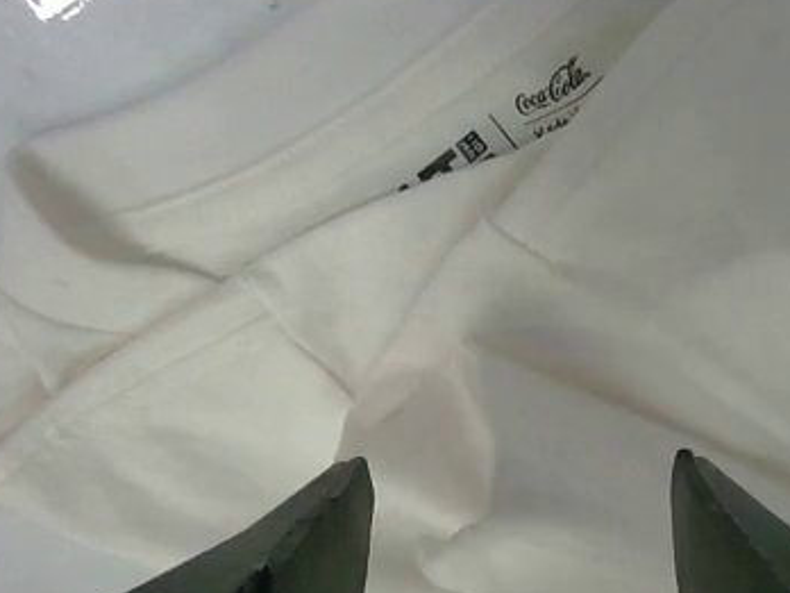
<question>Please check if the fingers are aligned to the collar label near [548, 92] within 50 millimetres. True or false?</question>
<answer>True</answer>
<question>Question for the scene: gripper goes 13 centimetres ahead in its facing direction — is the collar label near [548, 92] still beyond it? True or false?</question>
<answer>False</answer>
